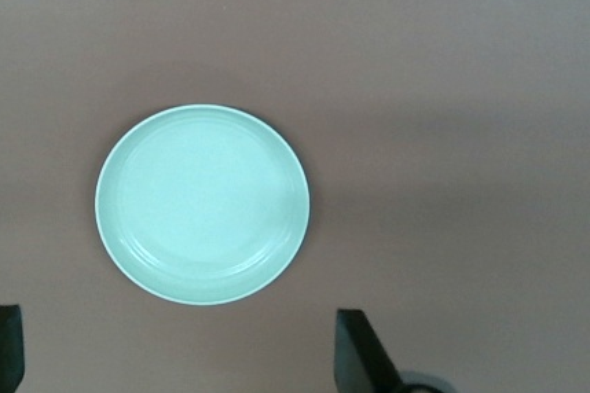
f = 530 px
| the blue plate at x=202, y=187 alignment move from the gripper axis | left 2 mm, then down 38 mm |
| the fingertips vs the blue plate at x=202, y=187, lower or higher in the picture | lower |
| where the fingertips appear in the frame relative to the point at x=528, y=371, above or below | above |
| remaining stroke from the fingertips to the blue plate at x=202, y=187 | 346 mm |
